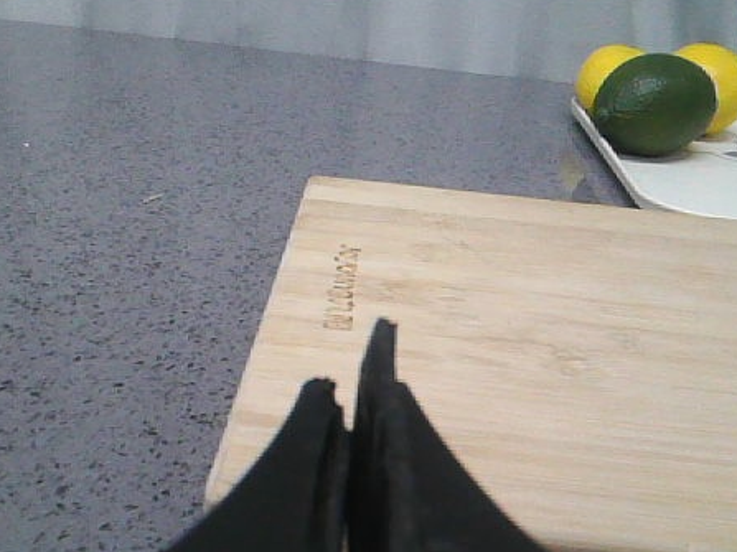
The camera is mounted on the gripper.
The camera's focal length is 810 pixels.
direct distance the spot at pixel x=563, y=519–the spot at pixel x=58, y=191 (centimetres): 30.5
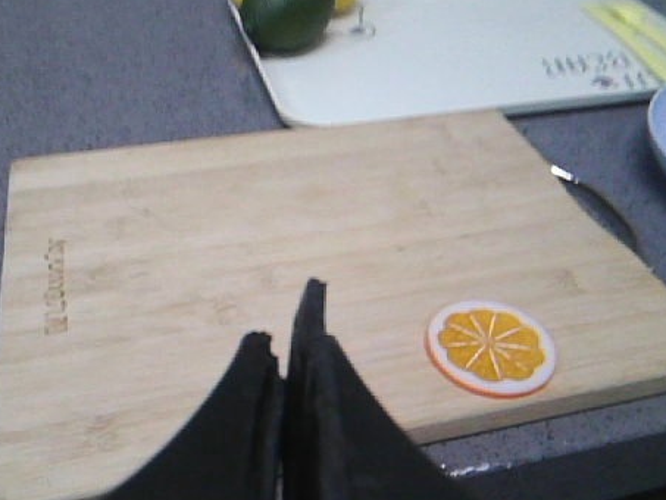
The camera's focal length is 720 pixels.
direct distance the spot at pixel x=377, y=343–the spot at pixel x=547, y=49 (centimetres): 41.0
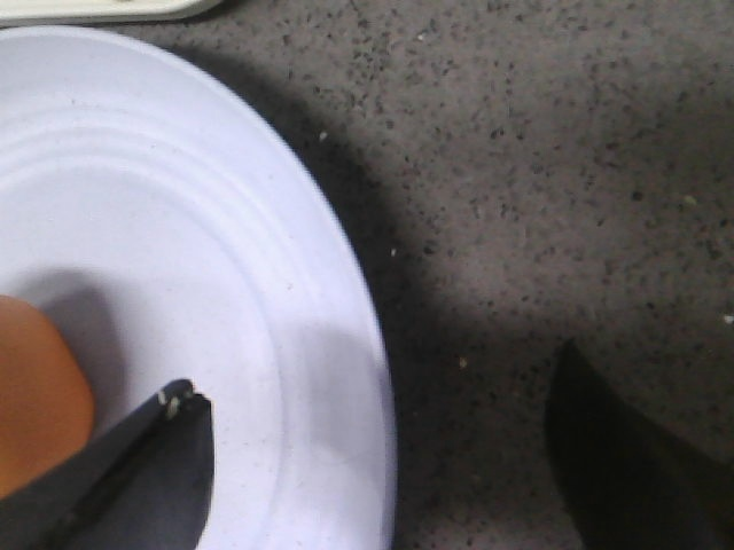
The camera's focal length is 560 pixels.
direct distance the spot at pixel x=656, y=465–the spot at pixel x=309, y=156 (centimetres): 12.3
